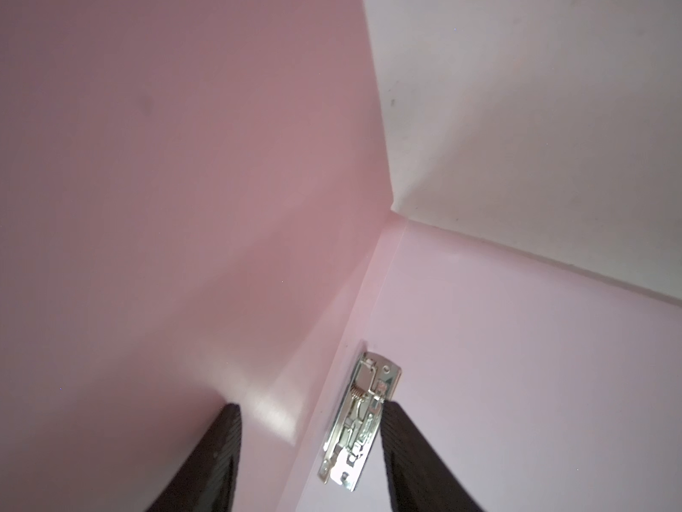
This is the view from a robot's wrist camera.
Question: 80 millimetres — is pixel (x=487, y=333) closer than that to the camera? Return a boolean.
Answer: False

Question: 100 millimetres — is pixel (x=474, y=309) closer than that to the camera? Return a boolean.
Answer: False

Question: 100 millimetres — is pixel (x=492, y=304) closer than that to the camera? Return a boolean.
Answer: False

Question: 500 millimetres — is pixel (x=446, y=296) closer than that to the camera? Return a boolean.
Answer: True

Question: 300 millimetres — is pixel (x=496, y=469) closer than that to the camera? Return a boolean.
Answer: True

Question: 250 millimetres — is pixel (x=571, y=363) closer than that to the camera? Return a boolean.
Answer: True

